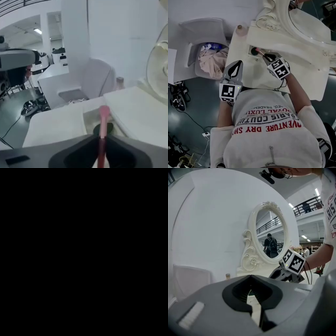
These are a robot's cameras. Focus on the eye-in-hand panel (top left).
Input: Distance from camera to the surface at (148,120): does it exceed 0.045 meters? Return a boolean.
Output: True
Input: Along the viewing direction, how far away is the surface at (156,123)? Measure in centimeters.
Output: Around 10.0 centimeters.
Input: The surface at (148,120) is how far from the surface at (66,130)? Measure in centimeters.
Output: Looks like 23.6 centimeters.
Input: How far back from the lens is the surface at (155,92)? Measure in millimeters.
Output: Depth: 154 millimeters.
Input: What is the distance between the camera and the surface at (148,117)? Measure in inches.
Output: Around 4.6 inches.
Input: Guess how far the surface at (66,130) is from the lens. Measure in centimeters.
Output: It's 23.7 centimeters away.
